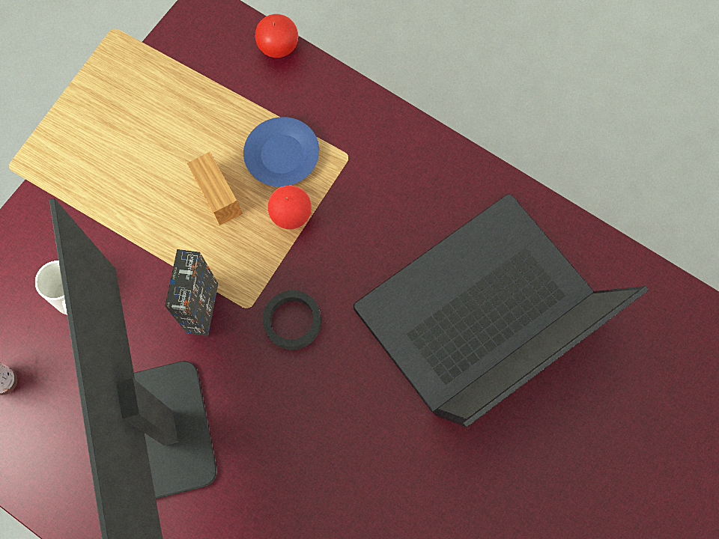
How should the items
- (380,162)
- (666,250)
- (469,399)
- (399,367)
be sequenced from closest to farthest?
1. (469,399)
2. (399,367)
3. (380,162)
4. (666,250)

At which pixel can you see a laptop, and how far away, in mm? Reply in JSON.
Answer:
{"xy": [485, 312], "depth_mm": 1794}

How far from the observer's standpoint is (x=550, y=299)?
1.796 meters

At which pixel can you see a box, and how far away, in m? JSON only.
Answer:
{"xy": [192, 293], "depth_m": 1.660}

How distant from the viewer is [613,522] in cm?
168.9

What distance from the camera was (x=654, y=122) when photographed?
8.991ft

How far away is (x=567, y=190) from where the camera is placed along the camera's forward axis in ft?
8.830

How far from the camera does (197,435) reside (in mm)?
1752

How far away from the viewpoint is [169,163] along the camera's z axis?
6.299 ft

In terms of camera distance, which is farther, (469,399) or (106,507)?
(469,399)

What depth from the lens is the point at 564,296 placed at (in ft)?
5.897

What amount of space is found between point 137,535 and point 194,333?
464 millimetres

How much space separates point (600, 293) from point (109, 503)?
88.0 cm

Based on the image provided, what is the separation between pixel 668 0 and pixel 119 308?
1893mm

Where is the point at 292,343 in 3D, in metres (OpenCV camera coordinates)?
(-0.115, 0.127, 1.780)

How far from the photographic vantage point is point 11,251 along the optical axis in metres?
1.881

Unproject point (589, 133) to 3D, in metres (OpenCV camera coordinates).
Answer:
(0.610, -0.360, 2.738)

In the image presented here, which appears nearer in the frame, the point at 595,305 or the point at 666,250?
the point at 595,305

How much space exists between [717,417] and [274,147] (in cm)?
91.1
